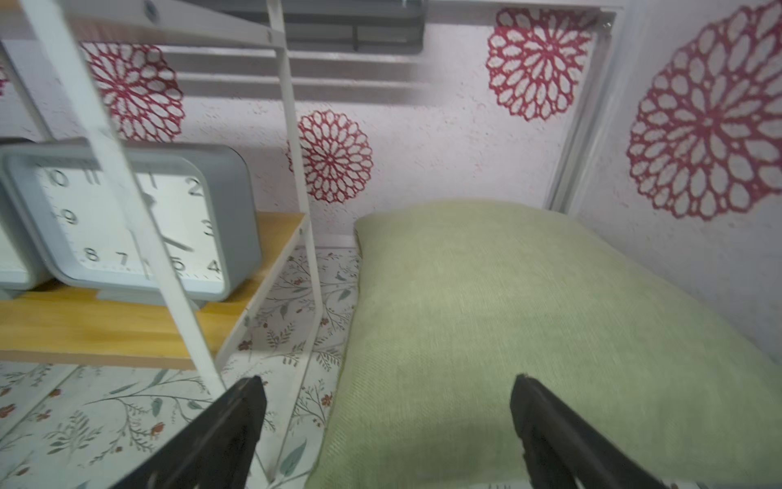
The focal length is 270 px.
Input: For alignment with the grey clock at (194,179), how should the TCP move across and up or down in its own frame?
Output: 12.0 centimetres to the left / 4.4 centimetres up
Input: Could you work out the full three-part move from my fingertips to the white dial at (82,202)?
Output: 21.7 centimetres to the left / 2.3 centimetres up / 11.8 centimetres forward
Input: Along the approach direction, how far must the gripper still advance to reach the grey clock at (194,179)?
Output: ~10.1 centimetres
